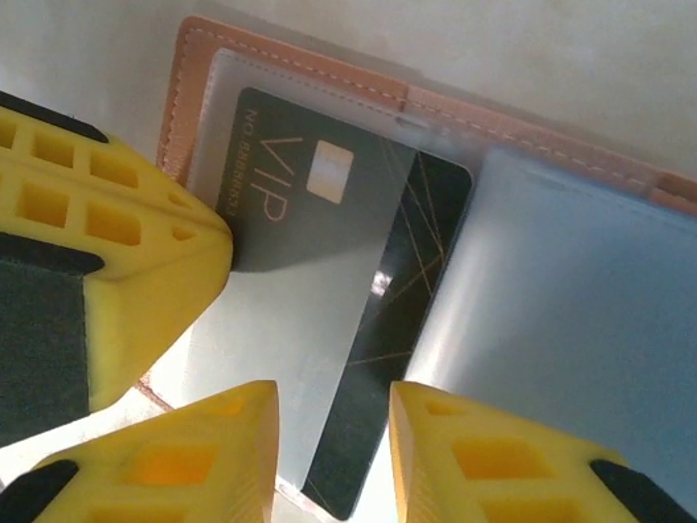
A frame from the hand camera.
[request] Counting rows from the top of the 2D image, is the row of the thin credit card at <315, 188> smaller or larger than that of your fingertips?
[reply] smaller
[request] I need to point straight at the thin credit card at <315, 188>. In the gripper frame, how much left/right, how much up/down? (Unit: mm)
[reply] 4 mm left and 29 mm up
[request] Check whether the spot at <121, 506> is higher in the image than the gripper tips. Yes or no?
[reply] no
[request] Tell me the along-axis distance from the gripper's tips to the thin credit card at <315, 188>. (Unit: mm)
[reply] approximately 32 mm
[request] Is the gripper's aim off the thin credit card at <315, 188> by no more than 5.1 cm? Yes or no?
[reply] yes
